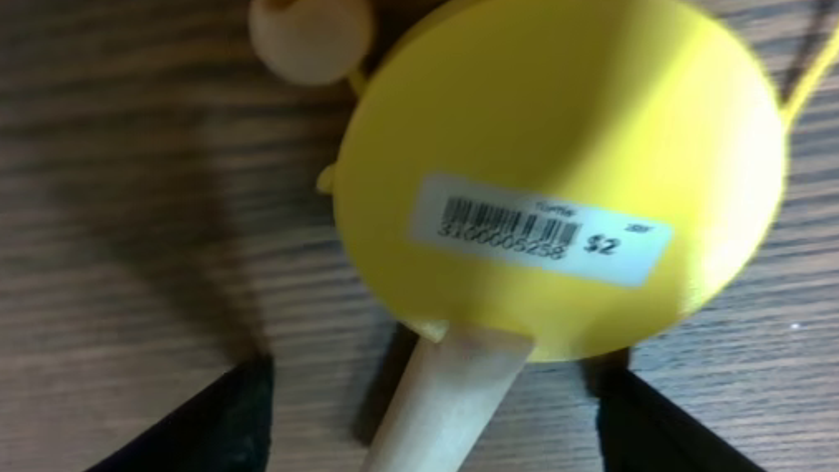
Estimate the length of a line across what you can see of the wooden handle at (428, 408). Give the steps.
Actual span ≈ 1.4 cm
Opposite edges: (396, 390), (477, 435)
Apparent span = √((477 − 396)² + (435 − 390)²) = 93 px
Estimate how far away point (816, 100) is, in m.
0.06
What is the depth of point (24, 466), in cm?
12.2
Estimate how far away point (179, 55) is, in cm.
6.2
